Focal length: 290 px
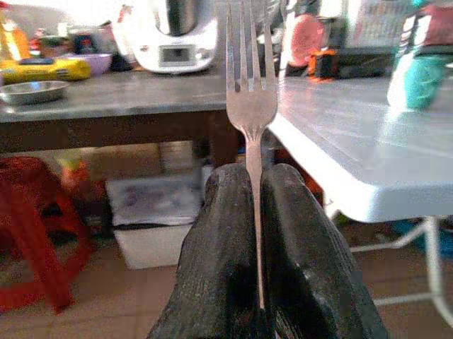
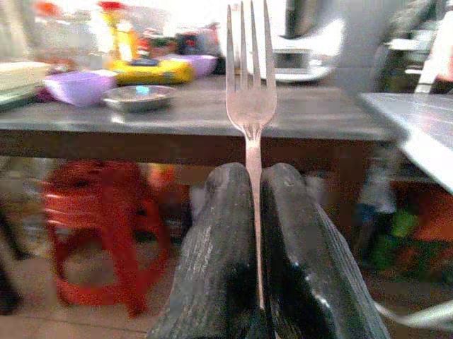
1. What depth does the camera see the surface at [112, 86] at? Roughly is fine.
Its depth is about 660 mm.
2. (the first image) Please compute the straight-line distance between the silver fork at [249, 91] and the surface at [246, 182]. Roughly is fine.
approx 55 mm
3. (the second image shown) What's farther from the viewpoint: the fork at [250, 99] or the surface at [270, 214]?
That would be the fork at [250, 99].
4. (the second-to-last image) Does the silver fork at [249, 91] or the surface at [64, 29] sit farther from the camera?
Probably the surface at [64, 29].
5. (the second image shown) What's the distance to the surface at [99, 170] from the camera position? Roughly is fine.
The depth is 917 mm.
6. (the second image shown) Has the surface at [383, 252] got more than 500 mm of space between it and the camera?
yes
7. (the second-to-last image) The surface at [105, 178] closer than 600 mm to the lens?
no
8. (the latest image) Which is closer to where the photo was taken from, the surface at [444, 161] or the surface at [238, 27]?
Closer: the surface at [238, 27]
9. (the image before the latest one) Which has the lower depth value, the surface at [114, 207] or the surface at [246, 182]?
The surface at [246, 182] sits closer.
